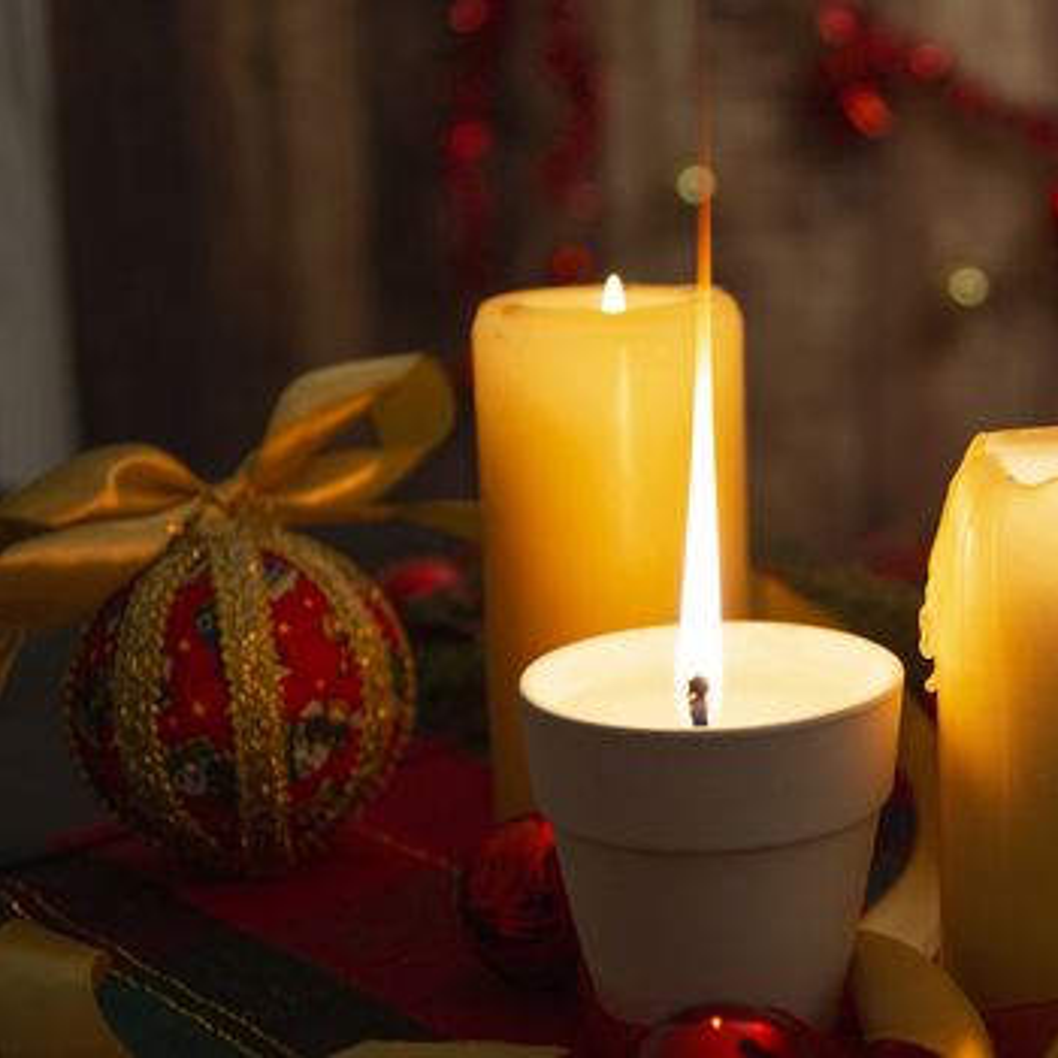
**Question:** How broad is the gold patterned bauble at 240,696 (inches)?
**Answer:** 3.0

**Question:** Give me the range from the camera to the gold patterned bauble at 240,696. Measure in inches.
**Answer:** 28.2

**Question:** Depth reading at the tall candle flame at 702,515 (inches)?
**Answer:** 25.1

